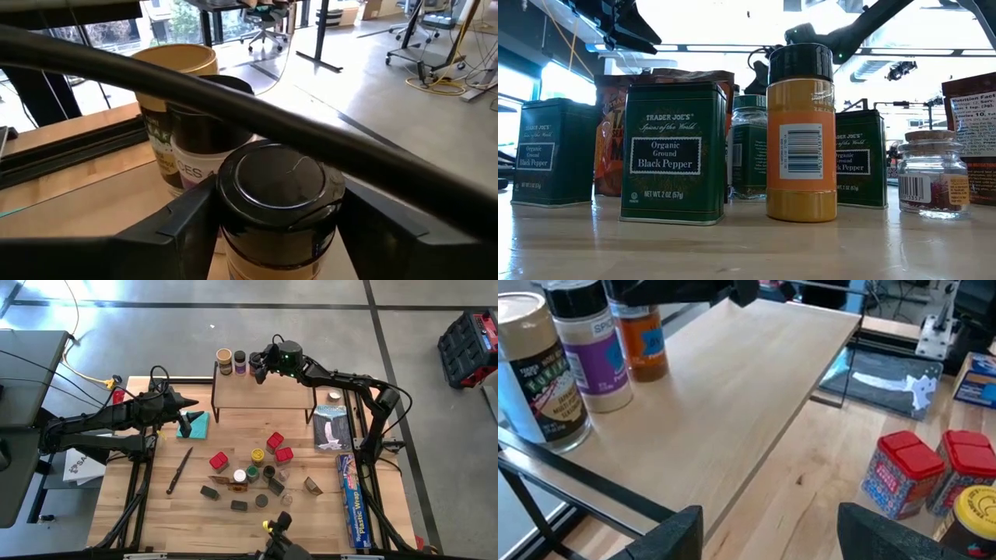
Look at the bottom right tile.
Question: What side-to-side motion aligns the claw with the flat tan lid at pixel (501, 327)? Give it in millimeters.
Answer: Roughly 155 millimeters left.

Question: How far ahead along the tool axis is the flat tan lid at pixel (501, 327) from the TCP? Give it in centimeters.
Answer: I'd say 13.3 centimeters.

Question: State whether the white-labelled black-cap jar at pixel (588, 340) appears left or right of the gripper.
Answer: It's left for the white-labelled black-cap jar at pixel (588, 340).

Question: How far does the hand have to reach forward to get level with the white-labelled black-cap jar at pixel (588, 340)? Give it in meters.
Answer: Still 0.199 meters.

